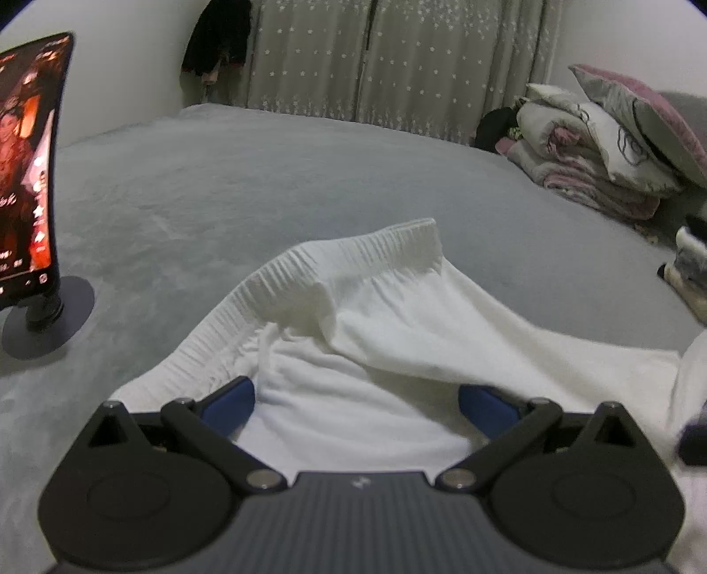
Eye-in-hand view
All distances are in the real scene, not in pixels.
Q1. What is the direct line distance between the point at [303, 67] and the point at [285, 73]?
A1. About 13.6 centimetres apart.

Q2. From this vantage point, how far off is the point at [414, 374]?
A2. Maybe 15.3 centimetres.

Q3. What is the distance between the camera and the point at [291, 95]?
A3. 198.3 centimetres or so.

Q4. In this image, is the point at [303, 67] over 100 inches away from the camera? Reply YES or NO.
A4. NO.

